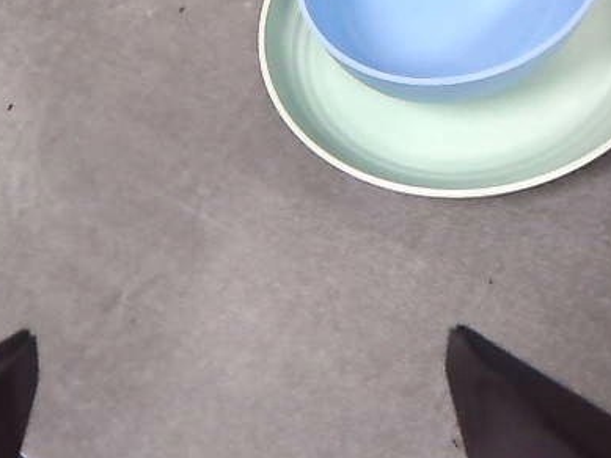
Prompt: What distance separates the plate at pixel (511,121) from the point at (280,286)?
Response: 138 millimeters

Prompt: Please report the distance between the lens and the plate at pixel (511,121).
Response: 353 millimeters

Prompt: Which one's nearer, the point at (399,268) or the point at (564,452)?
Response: the point at (564,452)

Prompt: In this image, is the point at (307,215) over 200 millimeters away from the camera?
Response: yes

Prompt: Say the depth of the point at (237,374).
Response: 335 millimeters

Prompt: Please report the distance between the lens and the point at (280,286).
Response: 346 millimeters

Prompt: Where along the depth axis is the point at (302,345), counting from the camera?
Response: 334 millimeters

